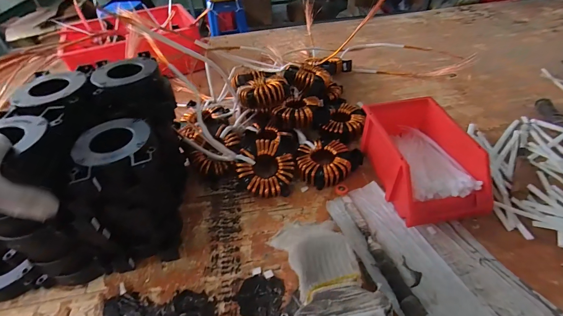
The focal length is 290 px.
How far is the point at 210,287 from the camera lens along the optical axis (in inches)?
18.39

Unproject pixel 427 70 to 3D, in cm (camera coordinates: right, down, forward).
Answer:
(48.0, -29.0, 95.6)

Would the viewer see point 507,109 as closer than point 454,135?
No

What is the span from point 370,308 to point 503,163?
1.722 ft

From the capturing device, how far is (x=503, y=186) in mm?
575

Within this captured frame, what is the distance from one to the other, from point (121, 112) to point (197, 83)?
51.5 cm

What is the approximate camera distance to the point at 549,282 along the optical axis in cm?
45.1

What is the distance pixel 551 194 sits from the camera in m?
0.589

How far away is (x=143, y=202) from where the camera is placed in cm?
42.5

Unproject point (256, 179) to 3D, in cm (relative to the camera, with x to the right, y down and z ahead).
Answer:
(-5.0, 4.2, 56.7)

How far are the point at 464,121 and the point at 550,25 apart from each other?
101.6 cm

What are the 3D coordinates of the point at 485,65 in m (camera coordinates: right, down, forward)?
(0.693, -0.317, 0.990)

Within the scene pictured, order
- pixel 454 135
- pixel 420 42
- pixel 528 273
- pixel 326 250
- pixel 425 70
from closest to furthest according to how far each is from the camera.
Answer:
pixel 326 250, pixel 528 273, pixel 454 135, pixel 425 70, pixel 420 42

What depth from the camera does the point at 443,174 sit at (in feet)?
1.728

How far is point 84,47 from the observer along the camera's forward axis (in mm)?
929

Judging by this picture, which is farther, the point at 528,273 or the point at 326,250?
the point at 528,273

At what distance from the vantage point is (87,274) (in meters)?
0.482

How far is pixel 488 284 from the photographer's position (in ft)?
1.483

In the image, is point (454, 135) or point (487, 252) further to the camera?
point (454, 135)

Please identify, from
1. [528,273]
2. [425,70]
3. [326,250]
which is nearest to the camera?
[326,250]

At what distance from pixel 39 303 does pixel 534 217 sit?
2.827ft

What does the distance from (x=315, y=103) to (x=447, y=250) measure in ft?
1.342

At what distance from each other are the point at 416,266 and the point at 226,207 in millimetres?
357
